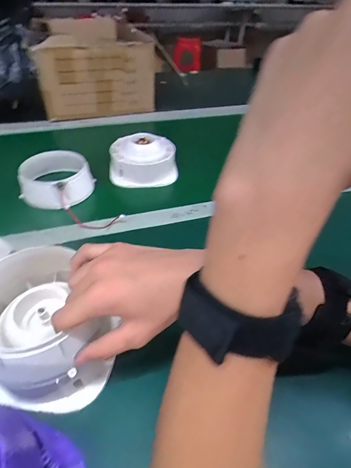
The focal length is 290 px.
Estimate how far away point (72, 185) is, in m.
0.493
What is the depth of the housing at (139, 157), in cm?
60.0
